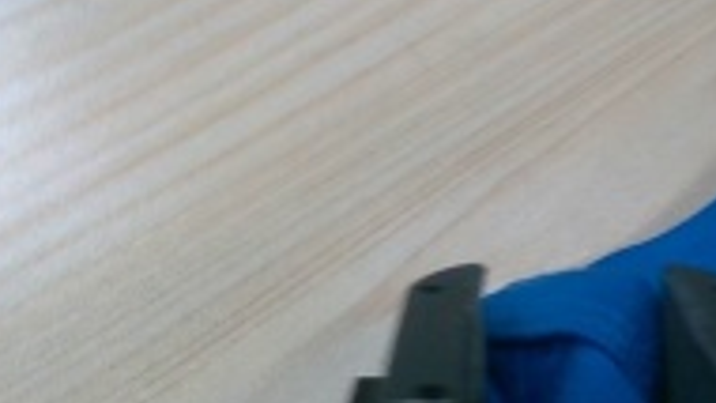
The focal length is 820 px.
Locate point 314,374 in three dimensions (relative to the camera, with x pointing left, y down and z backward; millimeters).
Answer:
(6, 26, -126)

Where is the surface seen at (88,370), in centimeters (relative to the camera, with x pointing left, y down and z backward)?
(4.0, 2.6, -13.1)

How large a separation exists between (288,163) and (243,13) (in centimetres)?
4.2

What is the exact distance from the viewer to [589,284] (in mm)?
94

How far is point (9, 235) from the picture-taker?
0.149m

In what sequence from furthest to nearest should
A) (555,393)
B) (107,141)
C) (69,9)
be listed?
1. (69,9)
2. (107,141)
3. (555,393)

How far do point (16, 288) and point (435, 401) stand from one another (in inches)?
3.60

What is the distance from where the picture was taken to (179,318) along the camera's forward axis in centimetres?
13.5

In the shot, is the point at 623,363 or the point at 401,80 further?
the point at 401,80

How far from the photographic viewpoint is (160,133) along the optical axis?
16.0 centimetres

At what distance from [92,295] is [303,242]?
0.034 metres

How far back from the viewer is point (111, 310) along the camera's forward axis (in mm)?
137

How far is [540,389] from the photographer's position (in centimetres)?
9.1

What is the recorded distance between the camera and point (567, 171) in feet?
0.475

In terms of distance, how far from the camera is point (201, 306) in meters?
0.136

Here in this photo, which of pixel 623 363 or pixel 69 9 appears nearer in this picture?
pixel 623 363

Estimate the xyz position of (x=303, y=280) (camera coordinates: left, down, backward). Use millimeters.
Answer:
(8, 13, -137)

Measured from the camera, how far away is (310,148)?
15.4 centimetres

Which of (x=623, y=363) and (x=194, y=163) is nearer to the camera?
(x=623, y=363)

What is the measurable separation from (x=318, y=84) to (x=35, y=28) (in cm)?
6.0

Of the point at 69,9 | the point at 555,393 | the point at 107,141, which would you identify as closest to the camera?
the point at 555,393

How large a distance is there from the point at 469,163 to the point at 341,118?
0.026m

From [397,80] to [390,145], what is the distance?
16 millimetres
